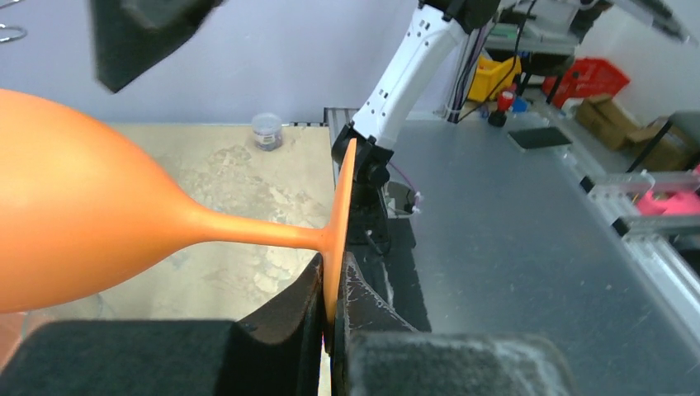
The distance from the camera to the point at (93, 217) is 11 centimeters.
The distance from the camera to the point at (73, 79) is 71 centimeters.
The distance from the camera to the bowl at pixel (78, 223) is 11 centimeters.
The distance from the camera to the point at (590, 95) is 253 centimeters.
